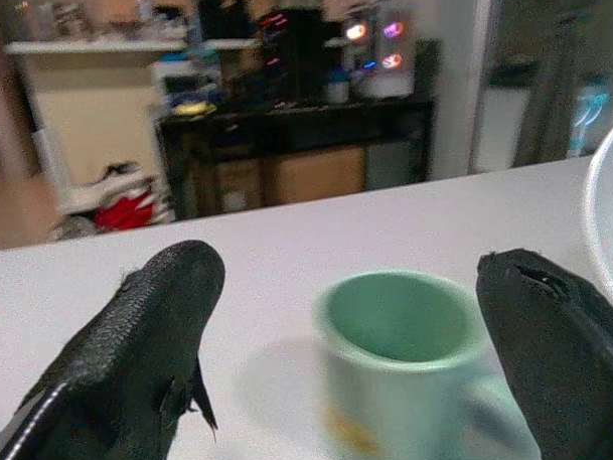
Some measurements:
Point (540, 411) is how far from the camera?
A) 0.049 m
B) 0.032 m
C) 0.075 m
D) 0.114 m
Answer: C) 0.075 m
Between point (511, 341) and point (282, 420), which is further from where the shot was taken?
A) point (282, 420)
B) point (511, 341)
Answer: A) point (282, 420)
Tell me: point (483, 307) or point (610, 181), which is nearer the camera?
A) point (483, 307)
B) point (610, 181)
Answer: A) point (483, 307)
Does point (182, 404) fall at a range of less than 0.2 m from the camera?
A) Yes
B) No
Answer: A) Yes
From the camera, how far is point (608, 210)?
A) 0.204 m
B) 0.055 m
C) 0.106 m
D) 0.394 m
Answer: A) 0.204 m
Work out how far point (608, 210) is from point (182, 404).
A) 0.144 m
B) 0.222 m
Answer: B) 0.222 m
